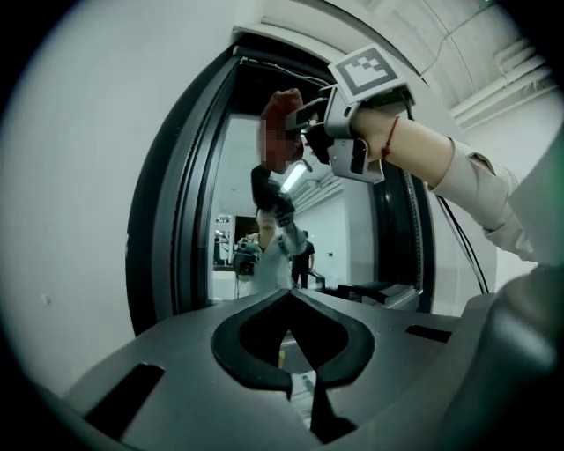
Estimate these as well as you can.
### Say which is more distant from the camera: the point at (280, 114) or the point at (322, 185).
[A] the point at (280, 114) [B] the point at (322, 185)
[B] the point at (322, 185)

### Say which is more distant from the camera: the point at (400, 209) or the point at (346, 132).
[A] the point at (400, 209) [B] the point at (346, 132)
[A] the point at (400, 209)

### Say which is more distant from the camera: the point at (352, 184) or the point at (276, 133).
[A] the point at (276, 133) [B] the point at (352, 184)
[B] the point at (352, 184)

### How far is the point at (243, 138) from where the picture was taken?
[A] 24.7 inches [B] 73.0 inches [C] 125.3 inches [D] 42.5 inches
[B] 73.0 inches

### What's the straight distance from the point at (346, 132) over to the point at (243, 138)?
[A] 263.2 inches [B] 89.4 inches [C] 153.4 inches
[B] 89.4 inches

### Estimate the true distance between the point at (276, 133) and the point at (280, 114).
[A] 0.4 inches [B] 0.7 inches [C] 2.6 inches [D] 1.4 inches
[D] 1.4 inches

